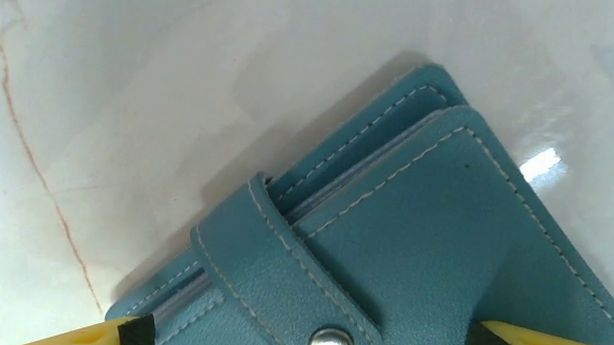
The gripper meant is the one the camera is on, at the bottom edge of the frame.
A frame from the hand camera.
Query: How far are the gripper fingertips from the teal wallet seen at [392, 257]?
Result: 0.027 meters
